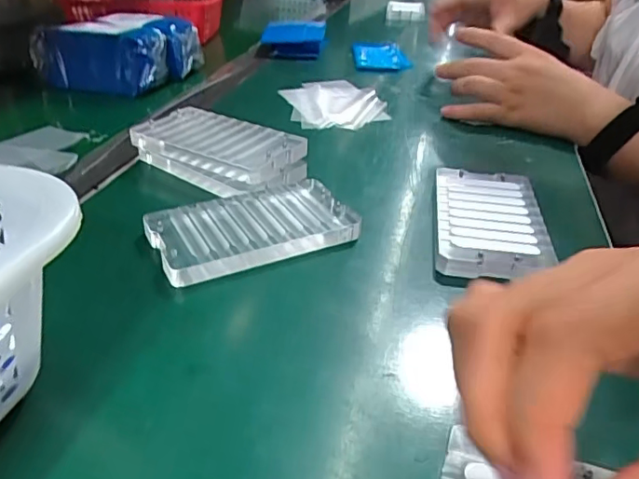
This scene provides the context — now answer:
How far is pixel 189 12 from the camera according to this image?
2.362 feet

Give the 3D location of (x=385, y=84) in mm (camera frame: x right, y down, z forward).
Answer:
(73, -173, 604)

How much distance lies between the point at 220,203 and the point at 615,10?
526 millimetres

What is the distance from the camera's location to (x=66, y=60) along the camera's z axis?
57.4 cm

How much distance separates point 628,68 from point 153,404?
54.1 cm

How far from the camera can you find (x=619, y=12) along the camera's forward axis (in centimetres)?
59.7

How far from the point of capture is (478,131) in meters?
0.501

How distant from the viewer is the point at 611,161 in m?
0.465

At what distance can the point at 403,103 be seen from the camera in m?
0.558

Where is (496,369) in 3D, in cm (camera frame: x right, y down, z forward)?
(4.7, 3.4, 14.3)

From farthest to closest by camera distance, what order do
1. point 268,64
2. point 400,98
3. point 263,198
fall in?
point 268,64
point 400,98
point 263,198

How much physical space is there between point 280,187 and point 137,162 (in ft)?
0.432

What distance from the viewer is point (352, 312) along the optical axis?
0.286 m

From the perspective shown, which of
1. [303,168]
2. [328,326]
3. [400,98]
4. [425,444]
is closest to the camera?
[425,444]

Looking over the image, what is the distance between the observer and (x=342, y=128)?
1.613ft

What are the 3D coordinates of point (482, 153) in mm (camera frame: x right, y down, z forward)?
(142, -75, 475)

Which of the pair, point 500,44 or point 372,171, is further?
point 500,44

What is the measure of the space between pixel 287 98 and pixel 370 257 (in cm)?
29.8

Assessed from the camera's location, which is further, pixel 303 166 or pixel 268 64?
pixel 268 64

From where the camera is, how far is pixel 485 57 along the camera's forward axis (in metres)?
0.505

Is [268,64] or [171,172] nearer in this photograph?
[171,172]

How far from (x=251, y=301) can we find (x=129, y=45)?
0.384 metres

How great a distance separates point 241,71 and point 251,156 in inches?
11.22
